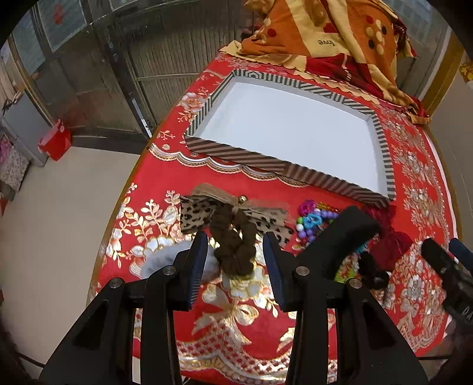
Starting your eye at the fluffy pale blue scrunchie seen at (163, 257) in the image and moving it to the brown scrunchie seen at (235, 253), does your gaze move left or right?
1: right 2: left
1
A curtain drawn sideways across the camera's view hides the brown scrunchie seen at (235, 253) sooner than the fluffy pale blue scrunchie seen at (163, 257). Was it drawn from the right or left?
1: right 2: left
1
